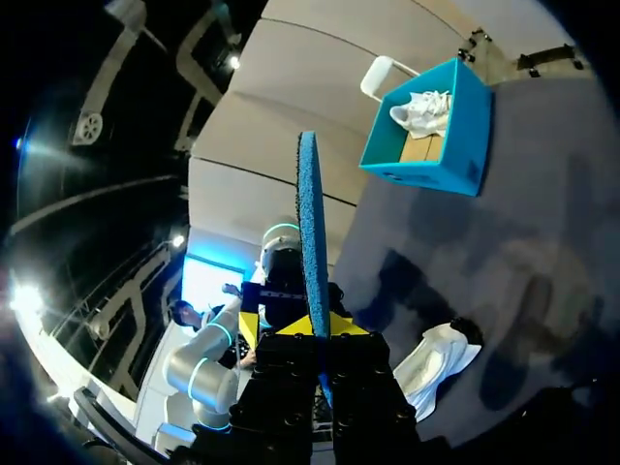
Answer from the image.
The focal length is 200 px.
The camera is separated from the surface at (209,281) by 5.9 feet.
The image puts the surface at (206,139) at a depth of 4.3 feet.
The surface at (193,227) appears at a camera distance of 5.9 feet.
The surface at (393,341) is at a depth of 1.5 feet.
